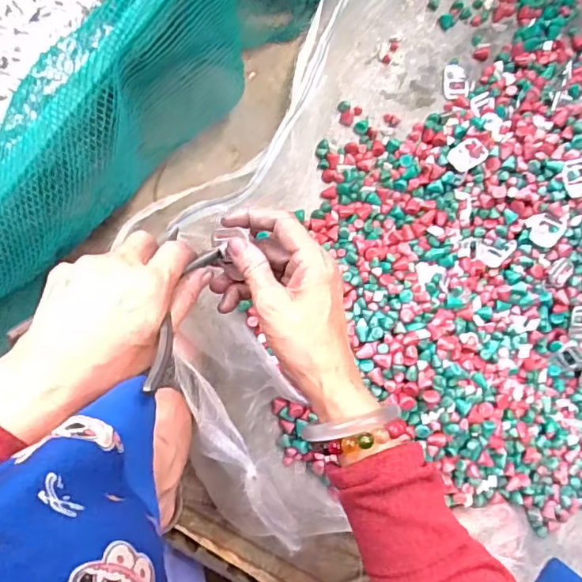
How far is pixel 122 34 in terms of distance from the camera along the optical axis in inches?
15.04

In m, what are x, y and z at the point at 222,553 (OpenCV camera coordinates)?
(-0.068, 0.262, 0.525)

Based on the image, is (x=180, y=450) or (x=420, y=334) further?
(x=420, y=334)

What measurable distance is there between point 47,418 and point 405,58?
529 millimetres

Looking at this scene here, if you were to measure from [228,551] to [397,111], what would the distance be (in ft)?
1.639

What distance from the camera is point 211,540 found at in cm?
52.3

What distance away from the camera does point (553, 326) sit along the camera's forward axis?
0.568 m

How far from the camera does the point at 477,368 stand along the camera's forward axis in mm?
538

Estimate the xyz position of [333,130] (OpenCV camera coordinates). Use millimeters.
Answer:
(46, -174, 570)

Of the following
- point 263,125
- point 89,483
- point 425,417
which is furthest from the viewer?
point 263,125

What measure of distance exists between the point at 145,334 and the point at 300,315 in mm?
90

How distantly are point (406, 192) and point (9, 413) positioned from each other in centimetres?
44.5

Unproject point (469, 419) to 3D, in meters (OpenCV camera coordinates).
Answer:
(0.173, 0.124, 0.509)

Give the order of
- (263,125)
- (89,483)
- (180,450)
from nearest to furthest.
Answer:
(89,483)
(180,450)
(263,125)

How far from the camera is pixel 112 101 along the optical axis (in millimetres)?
398

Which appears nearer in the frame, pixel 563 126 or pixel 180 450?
pixel 180 450

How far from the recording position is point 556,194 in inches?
21.54

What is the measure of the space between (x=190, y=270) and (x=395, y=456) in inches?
6.72

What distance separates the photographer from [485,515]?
1.755ft

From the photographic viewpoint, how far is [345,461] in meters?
0.315

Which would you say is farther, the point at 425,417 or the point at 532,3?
the point at 532,3

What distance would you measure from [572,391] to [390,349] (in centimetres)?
23.8

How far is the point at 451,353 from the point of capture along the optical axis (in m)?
0.526
